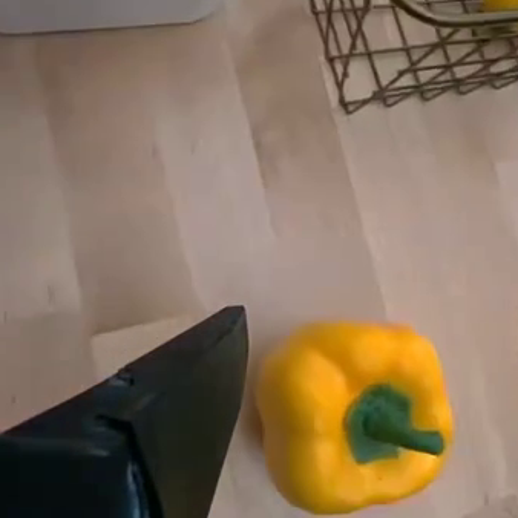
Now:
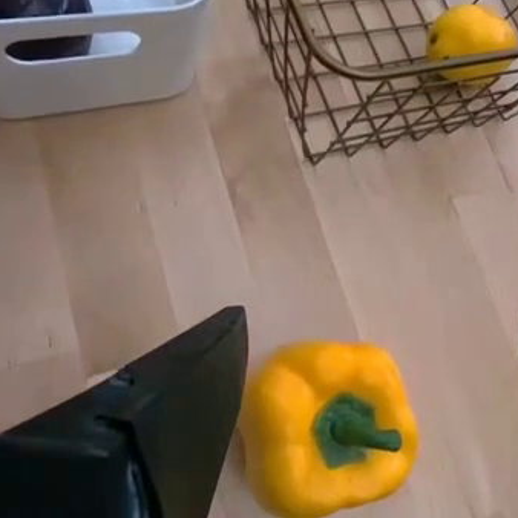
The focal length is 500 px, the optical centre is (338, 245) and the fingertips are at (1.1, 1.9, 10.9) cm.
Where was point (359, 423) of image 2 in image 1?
[394, 417]
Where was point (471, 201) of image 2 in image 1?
[514, 167]
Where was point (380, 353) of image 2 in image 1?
[421, 341]
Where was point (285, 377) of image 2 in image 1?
[316, 363]
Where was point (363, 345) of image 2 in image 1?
[401, 330]
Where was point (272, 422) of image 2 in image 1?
[299, 411]
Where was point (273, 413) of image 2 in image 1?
[301, 401]
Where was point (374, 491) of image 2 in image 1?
[402, 489]
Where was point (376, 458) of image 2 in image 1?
[408, 456]
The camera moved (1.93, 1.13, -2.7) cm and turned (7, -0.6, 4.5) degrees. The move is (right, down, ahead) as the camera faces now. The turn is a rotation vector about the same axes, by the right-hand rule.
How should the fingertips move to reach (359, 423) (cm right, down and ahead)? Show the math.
In image 1: (394, 417)
Lens distortion: small
With the camera's turn undone = (394, 417) rotated by (-7, 0.6, -4.5) degrees = (419, 483)
Shift in x = 419 - 359 = 60 px
Pixels from centre = 419 - 338 = 81 px
Depth = (focal length * move right - pixels from centre * move ahead) / shift = (500 * 1.93 - 81 * (-2.7)) / 60 = (965 - (-218.7)) / 60 = 1183.7 / 60 = 19.7 cm
Right of the camera = (x - centre x) * depth / focal length = (359 - 338) * 19.7 / 500 = 0.8 cm
Down from the camera = (y - centre y) * depth / focal length = (423 - 245) * 19.7 / 500 = 7.0 cm
Offset = (right, down, depth) - fingertips = (0.8, 7.0, 19.7) - (1.1, 1.9, 10.9) = (-0.3, 5.1, 8.8) cm
Between the fingers? no
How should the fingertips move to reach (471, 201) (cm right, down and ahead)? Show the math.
In image 1: (514, 167)
Lens distortion: small
With the camera's turn undone = (514, 167) rotated by (-7, 0.6, -4.5) degrees = (513, 215)
Shift in x = 513 - 471 = 42 px
Pixels from centre = 513 - 338 = 175 px
Depth = (focal length * move right - pixels from centre * move ahead) / shift = (500 * 1.93 - 175 * (-2.7)) / 42 = (965 - (-472.5)) / 42 = 1437.5 / 42 = 34.2 cm
Right of the camera = (x - centre x) * depth / focal length = (471 - 338) * 34.2 / 500 = 9.1 cm
Down from the camera = (y - centre y) * depth / focal length = (201 - 245) * 34.2 / 500 = -3.0 cm
Offset = (right, down, depth) - fingertips = (9.1, -3.0, 34.2) - (1.1, 1.9, 10.9) = (8.0, -4.9, 23.3) cm
Between the fingers? no
